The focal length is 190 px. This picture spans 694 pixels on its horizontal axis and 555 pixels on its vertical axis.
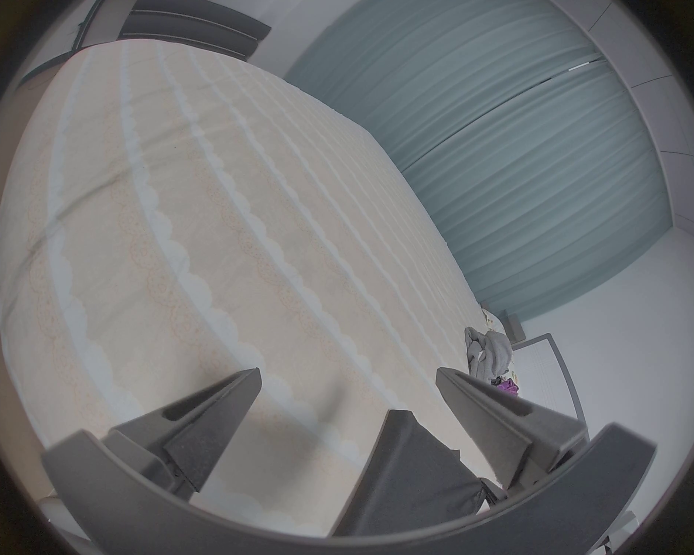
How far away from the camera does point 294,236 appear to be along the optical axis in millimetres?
194

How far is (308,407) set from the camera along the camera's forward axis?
0.413 ft

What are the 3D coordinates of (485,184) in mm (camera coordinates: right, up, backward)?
(1016, 687, -1136)

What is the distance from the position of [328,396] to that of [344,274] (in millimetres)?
133

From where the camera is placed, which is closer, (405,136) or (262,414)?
(262,414)

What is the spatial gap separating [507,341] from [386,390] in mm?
551

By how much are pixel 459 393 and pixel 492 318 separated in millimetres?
1483

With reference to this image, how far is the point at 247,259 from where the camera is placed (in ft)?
0.474

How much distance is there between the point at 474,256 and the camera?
138.1 centimetres

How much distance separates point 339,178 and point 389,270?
0.198 metres

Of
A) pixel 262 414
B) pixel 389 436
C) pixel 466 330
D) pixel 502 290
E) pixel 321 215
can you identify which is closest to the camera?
pixel 262 414

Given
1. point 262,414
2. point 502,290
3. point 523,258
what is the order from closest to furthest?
point 262,414 < point 523,258 < point 502,290

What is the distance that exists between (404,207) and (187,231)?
2.177ft

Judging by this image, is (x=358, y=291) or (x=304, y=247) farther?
(x=358, y=291)

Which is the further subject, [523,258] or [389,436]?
[523,258]

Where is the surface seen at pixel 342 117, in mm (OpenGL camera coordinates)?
(-24, 751, -745)

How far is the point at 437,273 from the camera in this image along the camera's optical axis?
580 mm

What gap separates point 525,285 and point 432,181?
119.5 centimetres

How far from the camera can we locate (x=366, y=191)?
41.6cm

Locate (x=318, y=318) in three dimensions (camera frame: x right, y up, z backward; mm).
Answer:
(-26, -37, -171)

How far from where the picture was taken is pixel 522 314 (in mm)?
1369

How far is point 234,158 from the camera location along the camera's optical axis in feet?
0.572

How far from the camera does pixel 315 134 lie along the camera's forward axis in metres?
0.369
